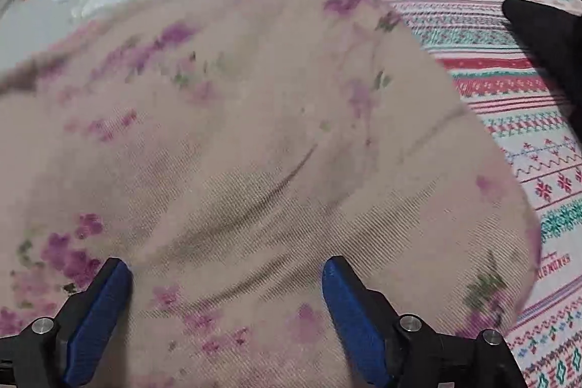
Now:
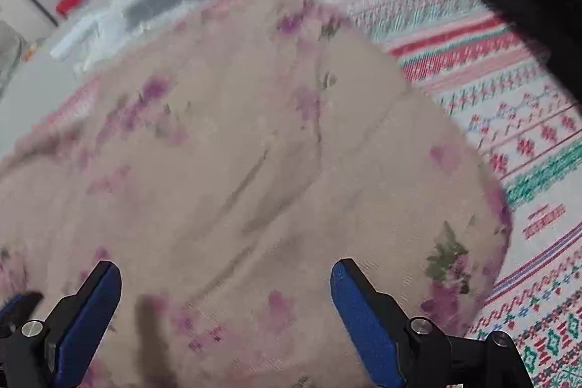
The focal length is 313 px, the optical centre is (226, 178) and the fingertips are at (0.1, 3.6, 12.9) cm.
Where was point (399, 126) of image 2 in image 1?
[449, 141]
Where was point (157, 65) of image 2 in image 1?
[181, 14]
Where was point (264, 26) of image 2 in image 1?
out of view
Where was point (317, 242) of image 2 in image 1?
[362, 252]
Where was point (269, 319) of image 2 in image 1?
[297, 330]
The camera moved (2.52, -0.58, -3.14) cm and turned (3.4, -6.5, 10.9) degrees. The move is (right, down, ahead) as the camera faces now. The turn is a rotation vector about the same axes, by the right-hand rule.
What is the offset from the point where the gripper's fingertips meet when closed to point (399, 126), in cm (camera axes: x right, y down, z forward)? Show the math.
Same point in image 1: (449, 141)
Lens distortion: too large to triangulate
Depth ≈ 12.5 cm
Right of the camera ≈ 7.8 cm
Down from the camera ≈ -2.4 cm
From the fingertips = (right, down, depth) - fingertips = (7.8, -2.4, 12.5) - (0.1, 3.6, 12.9) = (7.7, -6.0, -0.4) cm
Would the fingertips close on that exact spot? no
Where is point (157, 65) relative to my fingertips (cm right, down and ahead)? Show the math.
Same point in image 1: (181, 14)
Lens distortion: too large to triangulate
Depth ≈ 25.7 cm
Right of the camera ≈ -6.1 cm
Down from the camera ≈ -9.9 cm
From the fingertips = (right, down, depth) - fingertips = (-6.1, -9.9, 25.7) - (0.1, 3.6, 12.9) = (-6.2, -13.5, 12.8) cm
Would the fingertips close on that exact spot? no
